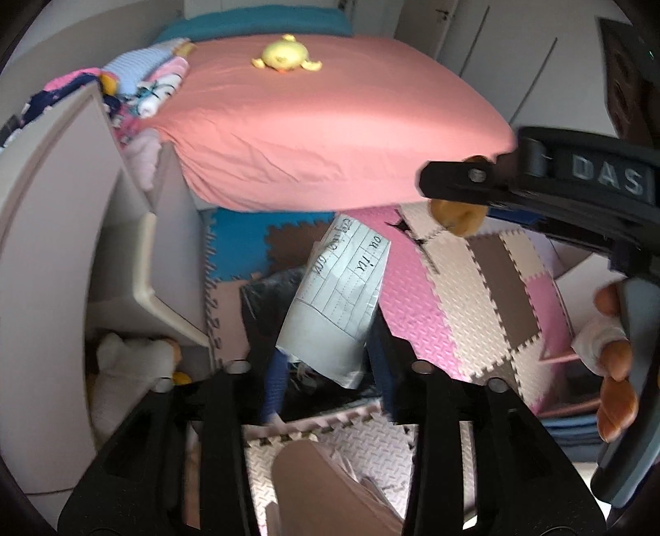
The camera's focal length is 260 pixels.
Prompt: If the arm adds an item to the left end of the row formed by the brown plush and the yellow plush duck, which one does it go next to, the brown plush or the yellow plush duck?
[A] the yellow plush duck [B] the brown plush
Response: A

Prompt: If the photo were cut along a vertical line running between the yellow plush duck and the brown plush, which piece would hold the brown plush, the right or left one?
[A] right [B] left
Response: A

